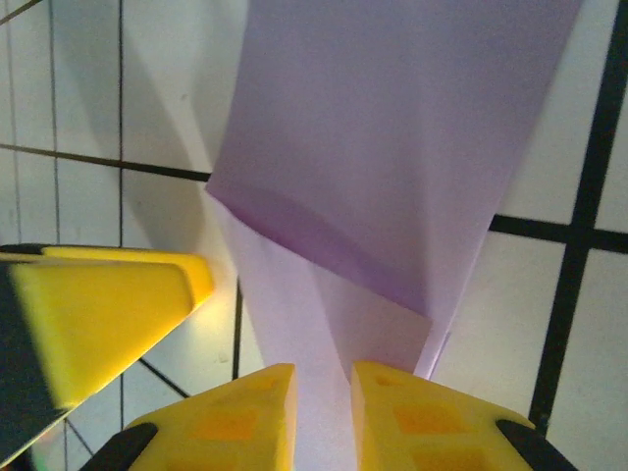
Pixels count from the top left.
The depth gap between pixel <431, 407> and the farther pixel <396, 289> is 3.1 cm.
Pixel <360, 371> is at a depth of 8.3 cm.
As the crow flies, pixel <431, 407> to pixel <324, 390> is 5.6 cm.
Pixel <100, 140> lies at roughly 21.3 cm from the camera.
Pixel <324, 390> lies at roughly 12.0 cm from the camera.
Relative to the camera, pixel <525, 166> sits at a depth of 8.0 cm.
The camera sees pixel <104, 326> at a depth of 9.3 cm.
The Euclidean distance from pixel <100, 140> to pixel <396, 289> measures 19.1 cm.
